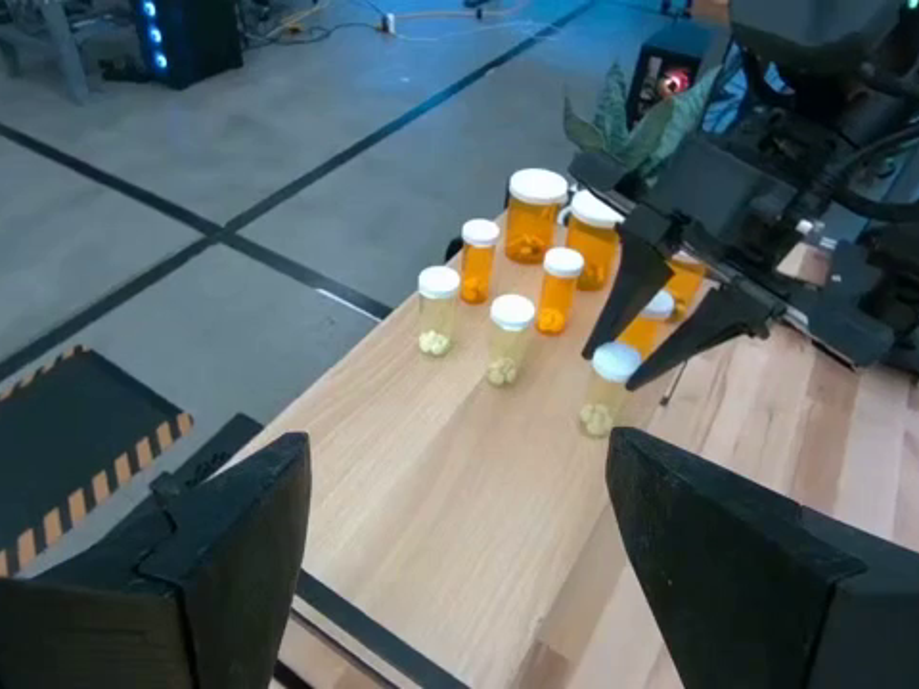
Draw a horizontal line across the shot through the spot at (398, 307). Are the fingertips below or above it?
below

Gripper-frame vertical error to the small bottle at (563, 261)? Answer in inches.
down 1.2 inches

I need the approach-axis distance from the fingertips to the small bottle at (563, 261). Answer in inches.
12.6 inches

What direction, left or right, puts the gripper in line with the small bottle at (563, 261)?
right

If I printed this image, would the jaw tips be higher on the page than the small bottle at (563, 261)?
no

